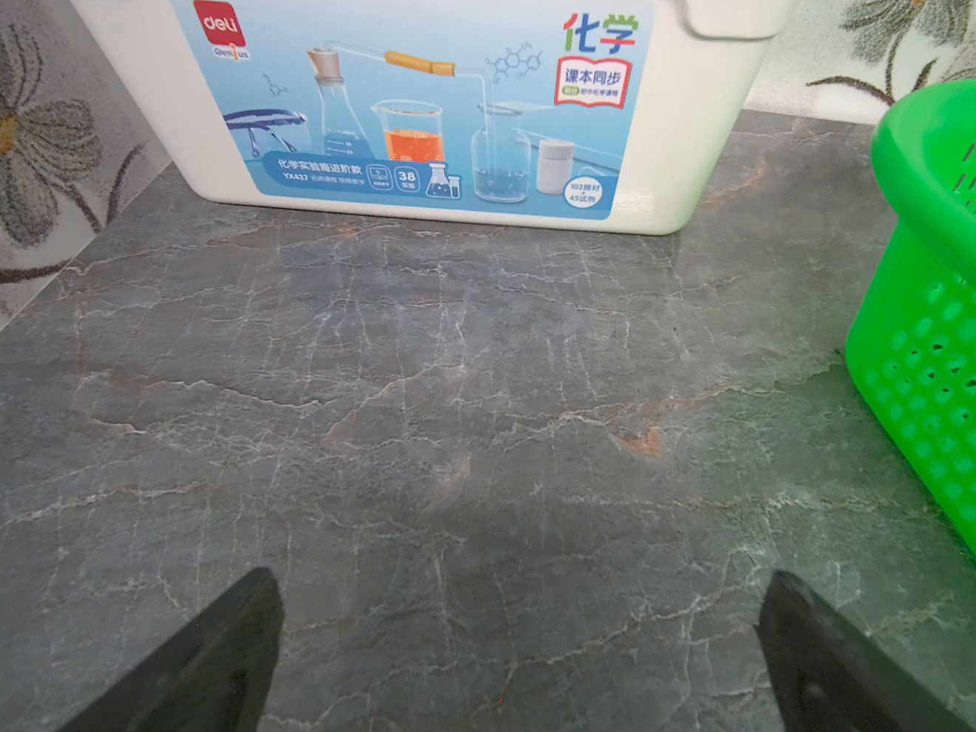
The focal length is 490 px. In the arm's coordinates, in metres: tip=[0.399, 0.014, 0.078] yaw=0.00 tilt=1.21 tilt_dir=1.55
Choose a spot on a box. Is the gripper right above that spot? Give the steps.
Box: pixel (408, 95)
Going straight down, the gripper lands at: (501, 668)
Gap right in the image ≈ -0.043 m
Gap up in the image ≈ 0.176 m
Image right, in the arm's axes = (cos(yaw), sin(yaw)) = (cos(0.00), sin(0.00)) = (1.000, 0.000)
Image up, in the arm's axes = (-sin(yaw), cos(yaw)) = (0.000, 1.000)
Move = gap right × image right + gap up × image up = -0.043 × (1.000, 0.000) + 0.176 × (0.000, 1.000) = (-0.043, 0.176) m
New position = tip + move = (0.399, 0.014) + (-0.043, 0.176) = (0.356, 0.190) m
Distance to move = √((-0.043)² + 0.176²) = 0.181 m
Lined up (within 0.02 m)? 0.181 ≥ 0.02, so no
